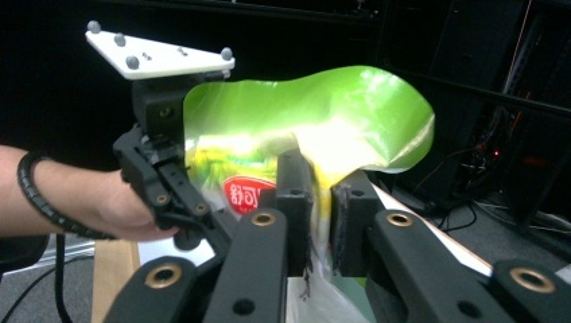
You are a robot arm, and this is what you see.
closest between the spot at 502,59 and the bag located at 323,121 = bag located at 323,121
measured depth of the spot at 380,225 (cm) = 6.8
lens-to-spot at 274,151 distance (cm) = 11.3
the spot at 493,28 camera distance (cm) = 140.5
